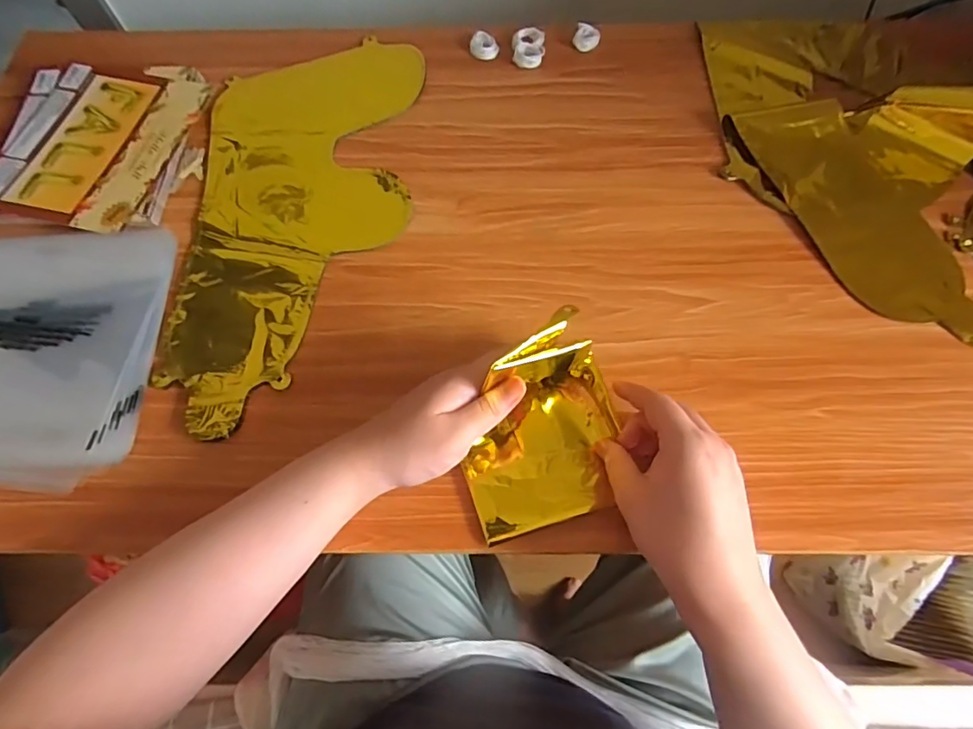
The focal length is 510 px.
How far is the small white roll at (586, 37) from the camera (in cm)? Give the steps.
Edge pixels: (591, 24), (580, 52)
Real size ≈ 3.2 cm
Size in pixels = √((591 - 580)² + (52 - 24)²) = 30 px
Depth = focal length × real size / size in pixels = 510 × 3.2 / 30 = 54.4 cm
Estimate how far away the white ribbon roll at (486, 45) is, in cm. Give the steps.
Edge pixels: (484, 31), (484, 61)
Real size ≈ 3.3 cm
Size in pixels = 61 - 31 = 30 px
Depth = focal length × real size / size in pixels = 510 × 3.3 / 30 = 56.1 cm
